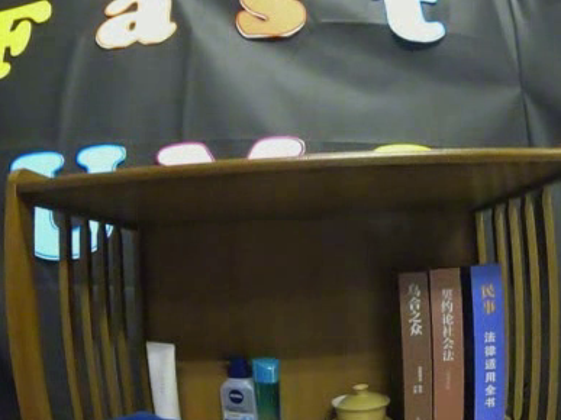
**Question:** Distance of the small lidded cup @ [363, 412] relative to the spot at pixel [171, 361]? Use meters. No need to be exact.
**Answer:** 0.28

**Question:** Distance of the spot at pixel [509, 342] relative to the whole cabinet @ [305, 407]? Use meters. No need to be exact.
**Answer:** 0.34

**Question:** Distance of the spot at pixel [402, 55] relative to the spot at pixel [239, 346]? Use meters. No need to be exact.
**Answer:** 0.95

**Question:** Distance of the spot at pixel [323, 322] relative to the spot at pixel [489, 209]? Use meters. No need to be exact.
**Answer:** 0.31

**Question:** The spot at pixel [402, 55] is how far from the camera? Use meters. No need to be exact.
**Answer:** 1.19

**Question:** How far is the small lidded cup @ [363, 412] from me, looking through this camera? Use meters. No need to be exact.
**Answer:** 0.57

